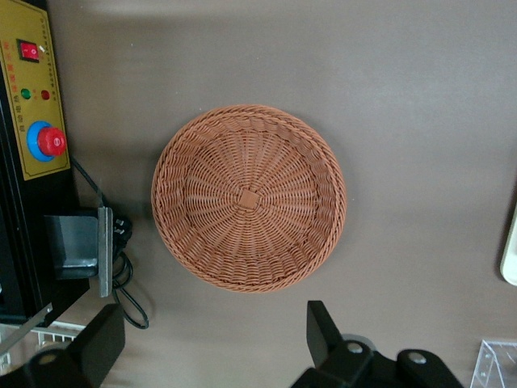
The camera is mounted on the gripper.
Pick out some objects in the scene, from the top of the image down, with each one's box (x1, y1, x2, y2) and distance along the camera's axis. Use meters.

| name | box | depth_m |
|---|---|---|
| black yellow control box | [0, 0, 88, 323] | 0.443 |
| round wicker basket | [152, 105, 347, 293] | 0.504 |
| white plastic object | [0, 321, 85, 376] | 0.606 |

